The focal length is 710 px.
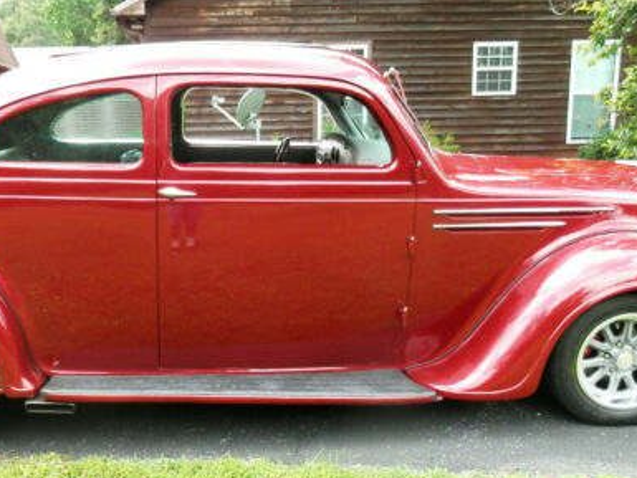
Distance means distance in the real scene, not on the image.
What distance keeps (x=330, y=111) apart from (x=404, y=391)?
173 cm

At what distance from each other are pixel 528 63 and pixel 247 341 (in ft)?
40.2

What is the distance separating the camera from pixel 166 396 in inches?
129

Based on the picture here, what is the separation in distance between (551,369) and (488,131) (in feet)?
37.1

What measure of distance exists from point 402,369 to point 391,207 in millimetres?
854

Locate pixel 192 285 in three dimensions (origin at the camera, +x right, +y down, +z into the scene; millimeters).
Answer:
(-618, 227, 3420)

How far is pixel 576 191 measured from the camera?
150 inches

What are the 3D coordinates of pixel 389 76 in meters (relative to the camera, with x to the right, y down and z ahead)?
(0.40, -0.93, 4.23)

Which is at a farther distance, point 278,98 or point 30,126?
point 278,98

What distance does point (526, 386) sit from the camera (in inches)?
138

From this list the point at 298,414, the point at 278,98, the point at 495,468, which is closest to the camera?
the point at 495,468

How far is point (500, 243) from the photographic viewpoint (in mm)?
3660

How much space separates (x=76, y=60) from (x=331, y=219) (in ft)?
4.92

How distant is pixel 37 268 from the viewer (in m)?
3.28

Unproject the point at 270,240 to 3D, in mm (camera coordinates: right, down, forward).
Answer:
(-237, 10, 3439)

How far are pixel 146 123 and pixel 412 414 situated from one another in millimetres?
2103

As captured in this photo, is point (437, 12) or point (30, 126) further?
point (437, 12)

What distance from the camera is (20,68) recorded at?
137 inches

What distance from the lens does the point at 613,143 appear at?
11.4 m

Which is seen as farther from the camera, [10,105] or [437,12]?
[437,12]

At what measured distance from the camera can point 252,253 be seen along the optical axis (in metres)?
3.44

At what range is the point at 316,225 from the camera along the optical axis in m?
3.46

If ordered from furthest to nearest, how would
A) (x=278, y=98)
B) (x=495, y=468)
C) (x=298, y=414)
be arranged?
(x=278, y=98) > (x=298, y=414) > (x=495, y=468)
